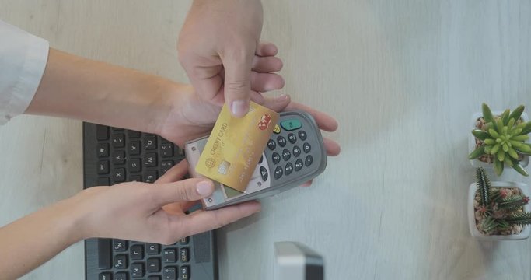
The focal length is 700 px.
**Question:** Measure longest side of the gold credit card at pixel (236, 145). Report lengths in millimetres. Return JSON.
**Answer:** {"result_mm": 93}

